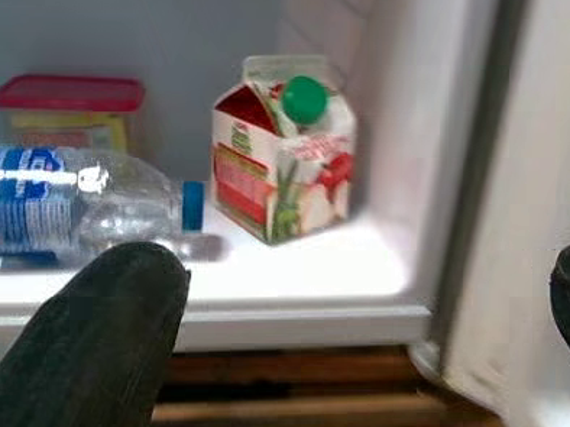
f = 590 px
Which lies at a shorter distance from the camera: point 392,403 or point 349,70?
Checking point 392,403 against point 349,70, the one with less depth is point 392,403.
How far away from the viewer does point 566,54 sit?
The distance between the lens and point 566,54 is 19.7 centimetres.
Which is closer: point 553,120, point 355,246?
Between point 553,120 and point 355,246, the one that comes first in depth is point 553,120.
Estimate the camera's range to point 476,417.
The distance between the lens and point 476,417 is 29.4 centimetres.
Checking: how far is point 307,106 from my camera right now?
The image puts point 307,106 at a depth of 34.8 centimetres.
